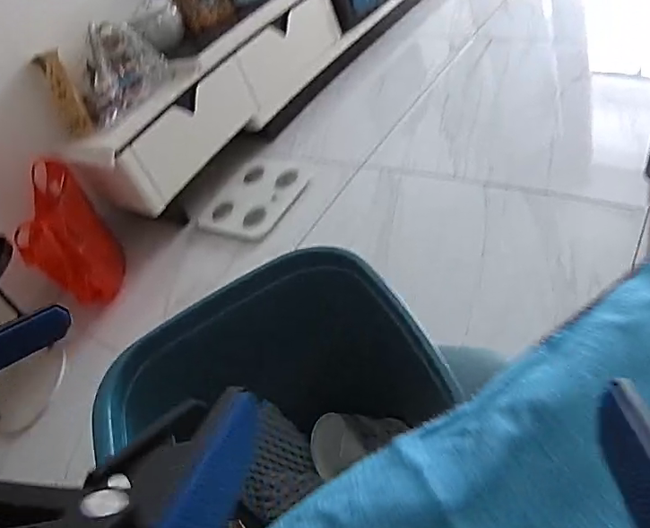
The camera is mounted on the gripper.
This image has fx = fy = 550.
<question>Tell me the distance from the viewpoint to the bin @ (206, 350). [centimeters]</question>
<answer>Somewhere near 37.0 centimeters.</answer>
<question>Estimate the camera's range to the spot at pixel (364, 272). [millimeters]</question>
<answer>That's 313 millimeters.</answer>
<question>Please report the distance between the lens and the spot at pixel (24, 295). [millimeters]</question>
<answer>Somewhere near 1629 millimeters.</answer>
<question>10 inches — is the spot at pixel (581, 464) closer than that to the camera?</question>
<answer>yes</answer>
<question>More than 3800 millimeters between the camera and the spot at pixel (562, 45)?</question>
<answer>no</answer>
